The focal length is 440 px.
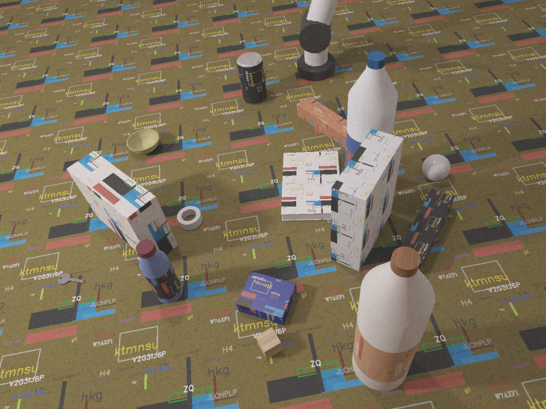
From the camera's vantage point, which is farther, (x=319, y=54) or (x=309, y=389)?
(x=319, y=54)

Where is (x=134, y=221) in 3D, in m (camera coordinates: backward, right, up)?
(-0.771, -0.246, -0.031)

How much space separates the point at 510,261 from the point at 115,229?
2.534ft

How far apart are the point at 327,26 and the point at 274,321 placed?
2.501ft

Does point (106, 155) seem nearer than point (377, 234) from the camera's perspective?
No

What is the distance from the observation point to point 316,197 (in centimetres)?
92.0

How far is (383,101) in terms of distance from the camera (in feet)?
2.467

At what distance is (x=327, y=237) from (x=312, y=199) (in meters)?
0.091

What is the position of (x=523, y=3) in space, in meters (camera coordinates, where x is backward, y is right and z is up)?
(-1.390, 0.799, 0.643)

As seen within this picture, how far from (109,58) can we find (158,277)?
37.51 inches

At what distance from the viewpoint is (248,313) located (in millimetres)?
781

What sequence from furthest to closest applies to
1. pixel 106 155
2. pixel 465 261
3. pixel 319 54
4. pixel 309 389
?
1. pixel 319 54
2. pixel 106 155
3. pixel 465 261
4. pixel 309 389

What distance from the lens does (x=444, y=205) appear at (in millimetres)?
855

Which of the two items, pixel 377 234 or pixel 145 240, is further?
pixel 377 234

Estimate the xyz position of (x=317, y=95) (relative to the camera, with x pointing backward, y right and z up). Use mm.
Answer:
(-1183, 121, 297)

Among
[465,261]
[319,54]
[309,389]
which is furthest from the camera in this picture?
[319,54]

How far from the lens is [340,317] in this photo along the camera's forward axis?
76.4cm

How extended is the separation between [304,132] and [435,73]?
424 mm

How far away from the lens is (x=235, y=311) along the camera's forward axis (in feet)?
2.595

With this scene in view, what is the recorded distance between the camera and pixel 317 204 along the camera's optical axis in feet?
2.973

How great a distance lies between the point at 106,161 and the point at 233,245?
29.8 cm

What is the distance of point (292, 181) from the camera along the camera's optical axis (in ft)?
3.134

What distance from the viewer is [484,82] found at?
115.0 cm
